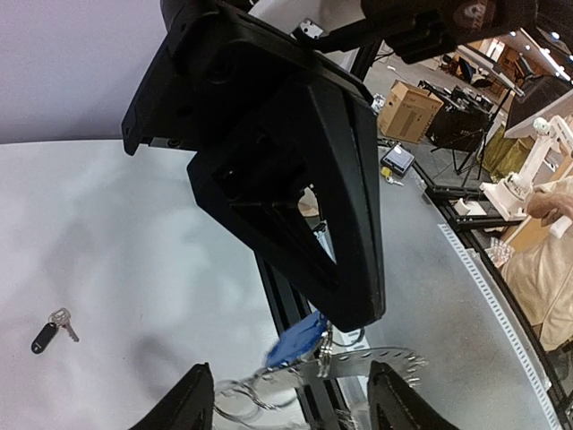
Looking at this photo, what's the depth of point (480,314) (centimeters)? 50.2 cm
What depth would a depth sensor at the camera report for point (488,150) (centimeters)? 320.5 cm
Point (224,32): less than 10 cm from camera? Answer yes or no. Yes
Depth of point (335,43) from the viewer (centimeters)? 9.7 cm
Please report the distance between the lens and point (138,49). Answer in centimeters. 49.9 cm
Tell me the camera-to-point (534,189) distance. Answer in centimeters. 80.6 cm
